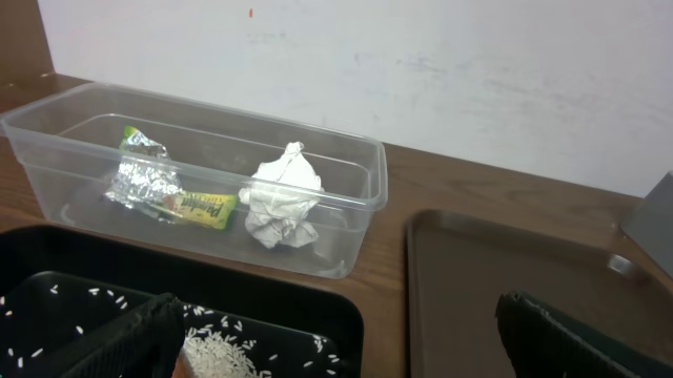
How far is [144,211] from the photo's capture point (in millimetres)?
296

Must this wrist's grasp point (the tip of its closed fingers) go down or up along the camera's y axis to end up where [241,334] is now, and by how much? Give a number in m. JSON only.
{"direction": "down", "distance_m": 0.076}

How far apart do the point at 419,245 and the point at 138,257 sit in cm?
27.7

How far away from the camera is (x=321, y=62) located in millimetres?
547

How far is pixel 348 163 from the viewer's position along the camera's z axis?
14.94 inches

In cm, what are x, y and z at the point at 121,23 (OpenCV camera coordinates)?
(-35.1, -26.8, 54.5)

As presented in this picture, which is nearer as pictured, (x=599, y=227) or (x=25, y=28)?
(x=599, y=227)

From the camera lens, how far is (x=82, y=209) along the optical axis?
30.4 cm

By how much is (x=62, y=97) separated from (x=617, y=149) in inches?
30.64

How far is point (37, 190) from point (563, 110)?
2.266 ft

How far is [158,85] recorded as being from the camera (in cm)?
59.4

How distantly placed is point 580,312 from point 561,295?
0.023 meters

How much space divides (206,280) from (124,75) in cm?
50.4

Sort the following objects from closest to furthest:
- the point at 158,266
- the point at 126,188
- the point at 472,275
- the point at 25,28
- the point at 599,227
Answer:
the point at 158,266 < the point at 126,188 < the point at 472,275 < the point at 599,227 < the point at 25,28

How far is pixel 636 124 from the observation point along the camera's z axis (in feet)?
1.805

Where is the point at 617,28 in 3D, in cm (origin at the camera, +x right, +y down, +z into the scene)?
(39.8, -23.0, 48.2)

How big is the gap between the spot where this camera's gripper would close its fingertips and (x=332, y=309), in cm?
17.3

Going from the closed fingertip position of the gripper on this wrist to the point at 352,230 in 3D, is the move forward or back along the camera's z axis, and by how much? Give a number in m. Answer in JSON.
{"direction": "forward", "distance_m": 0.188}

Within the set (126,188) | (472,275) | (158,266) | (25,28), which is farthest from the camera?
(25,28)

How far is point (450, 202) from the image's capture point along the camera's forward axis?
48.1 cm

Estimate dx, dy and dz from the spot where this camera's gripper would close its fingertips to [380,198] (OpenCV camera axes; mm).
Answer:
(34, -26, 177)

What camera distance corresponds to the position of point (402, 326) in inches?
11.53

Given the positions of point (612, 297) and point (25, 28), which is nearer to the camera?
point (612, 297)

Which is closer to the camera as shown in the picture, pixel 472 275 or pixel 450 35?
pixel 472 275

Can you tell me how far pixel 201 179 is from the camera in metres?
0.264

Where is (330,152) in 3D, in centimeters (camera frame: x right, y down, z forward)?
(-0.9, -4.1, 37.6)

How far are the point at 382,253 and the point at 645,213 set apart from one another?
1.333 feet
